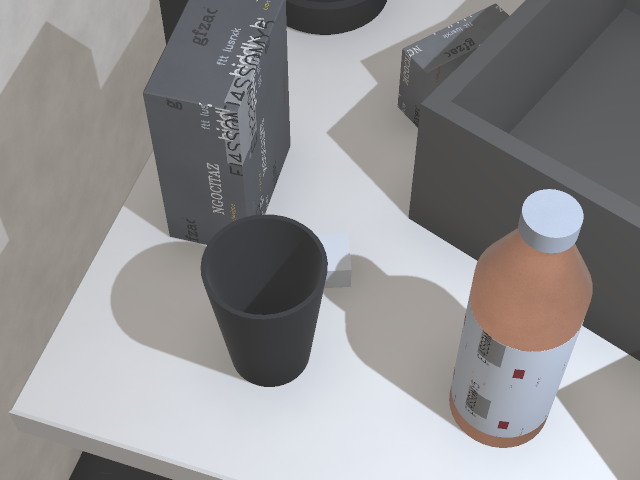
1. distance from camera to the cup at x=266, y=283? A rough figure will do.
71 cm.
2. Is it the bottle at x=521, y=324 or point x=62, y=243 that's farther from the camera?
Point x=62, y=243.
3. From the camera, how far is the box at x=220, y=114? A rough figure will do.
65 cm.
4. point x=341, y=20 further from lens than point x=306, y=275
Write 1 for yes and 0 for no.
1
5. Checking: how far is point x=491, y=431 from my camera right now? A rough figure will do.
67 cm.
